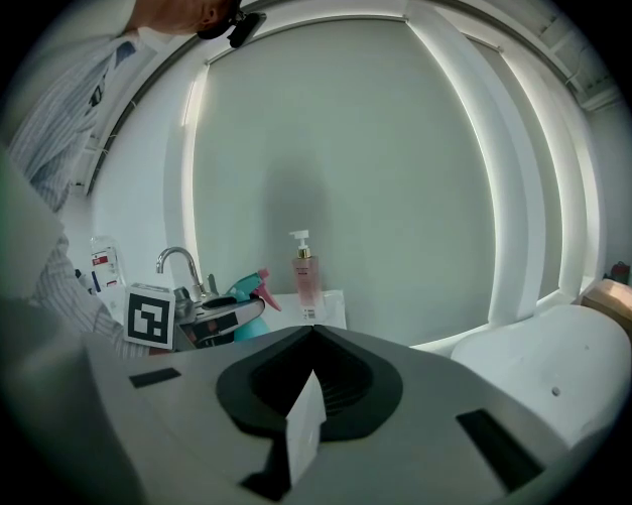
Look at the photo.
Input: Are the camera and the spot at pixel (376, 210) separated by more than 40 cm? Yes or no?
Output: Yes
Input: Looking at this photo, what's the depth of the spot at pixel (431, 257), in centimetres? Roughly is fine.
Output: 54 cm.
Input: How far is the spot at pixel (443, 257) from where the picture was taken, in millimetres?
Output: Around 529 mm.
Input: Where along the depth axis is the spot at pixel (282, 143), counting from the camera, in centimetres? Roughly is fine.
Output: Approximately 57 cm.
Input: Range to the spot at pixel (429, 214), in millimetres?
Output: About 516 mm.
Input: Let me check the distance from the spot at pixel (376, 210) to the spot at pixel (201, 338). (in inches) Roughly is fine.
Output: Roughly 24 in in a straight line.
